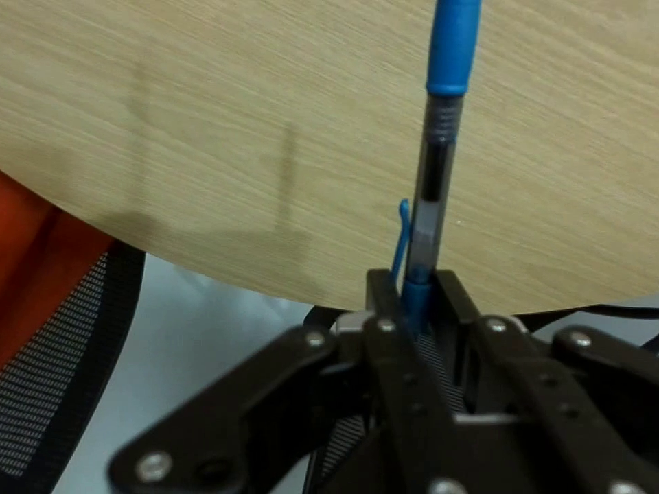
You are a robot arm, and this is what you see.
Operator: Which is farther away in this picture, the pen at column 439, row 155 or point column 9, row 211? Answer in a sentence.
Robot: Point column 9, row 211 lies farther out.
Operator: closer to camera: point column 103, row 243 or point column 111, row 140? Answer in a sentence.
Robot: Point column 111, row 140 is closer.
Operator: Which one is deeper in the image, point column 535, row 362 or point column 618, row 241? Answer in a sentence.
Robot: Point column 618, row 241 is more distant.
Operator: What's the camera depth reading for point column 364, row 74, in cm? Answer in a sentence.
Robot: The depth is 35.0 cm.
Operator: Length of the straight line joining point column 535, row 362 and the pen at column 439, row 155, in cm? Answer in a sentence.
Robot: My estimate is 6.4 cm.
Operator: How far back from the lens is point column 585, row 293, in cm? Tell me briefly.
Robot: Roughly 56.7 cm.
